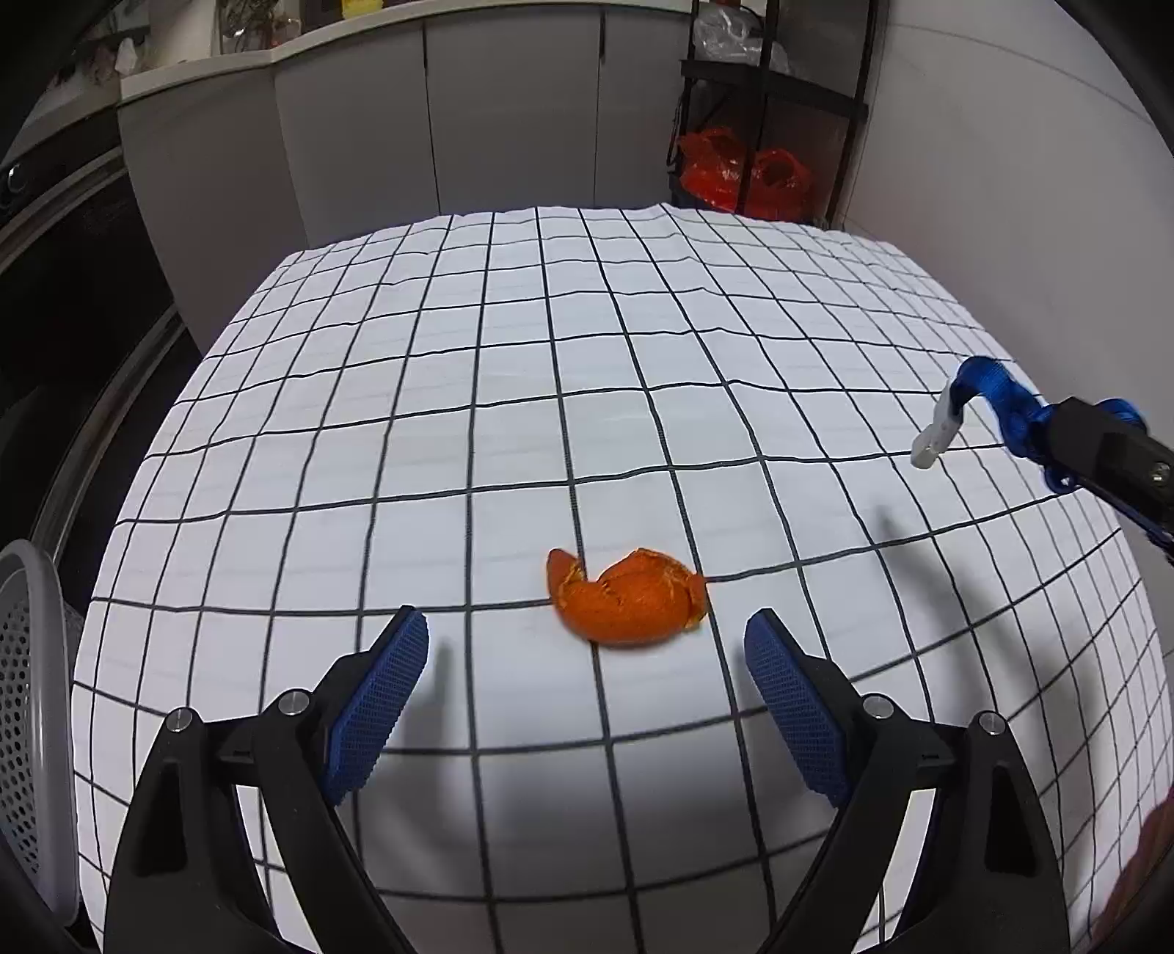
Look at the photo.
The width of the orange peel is 2.7 cm.
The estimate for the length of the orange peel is 4.5 cm.
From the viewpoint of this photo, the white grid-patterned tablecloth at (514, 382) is 20.3 cm away.
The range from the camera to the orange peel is 12.1 cm.
